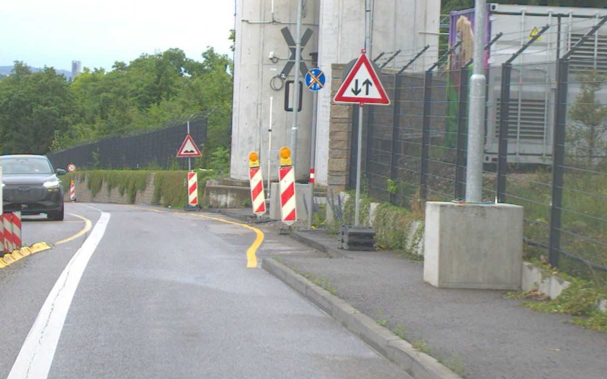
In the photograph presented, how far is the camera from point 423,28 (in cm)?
5336

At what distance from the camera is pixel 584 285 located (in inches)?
643

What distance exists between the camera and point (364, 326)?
1403cm

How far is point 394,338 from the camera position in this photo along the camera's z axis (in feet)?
43.2

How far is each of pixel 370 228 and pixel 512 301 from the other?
10979 mm

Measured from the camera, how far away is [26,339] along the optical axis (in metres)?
13.5

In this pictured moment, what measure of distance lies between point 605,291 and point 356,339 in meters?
3.04

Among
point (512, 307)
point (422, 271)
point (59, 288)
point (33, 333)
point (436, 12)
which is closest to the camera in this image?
point (33, 333)

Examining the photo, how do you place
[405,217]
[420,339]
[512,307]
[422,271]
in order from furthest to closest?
[405,217] > [422,271] > [512,307] > [420,339]

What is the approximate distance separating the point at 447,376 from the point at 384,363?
1.59 m

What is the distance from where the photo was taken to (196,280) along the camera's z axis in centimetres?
2039

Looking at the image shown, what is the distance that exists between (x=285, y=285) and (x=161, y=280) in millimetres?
1470

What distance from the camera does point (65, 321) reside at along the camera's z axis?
15.1 metres

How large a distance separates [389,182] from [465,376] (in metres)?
17.9

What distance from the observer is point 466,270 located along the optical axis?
17.3 metres

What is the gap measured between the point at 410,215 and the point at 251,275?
471cm

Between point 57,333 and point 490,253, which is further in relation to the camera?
point 490,253

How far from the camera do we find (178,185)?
7736 centimetres

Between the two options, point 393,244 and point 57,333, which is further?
point 393,244

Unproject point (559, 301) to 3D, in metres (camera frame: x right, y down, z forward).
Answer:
(2.42, 1.06, 16.41)

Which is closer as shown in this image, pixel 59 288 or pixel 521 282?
pixel 521 282

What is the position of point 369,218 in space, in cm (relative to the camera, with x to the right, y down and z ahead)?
(112, 48, 2927)

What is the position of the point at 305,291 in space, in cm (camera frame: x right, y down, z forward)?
(2, 107, 1816)
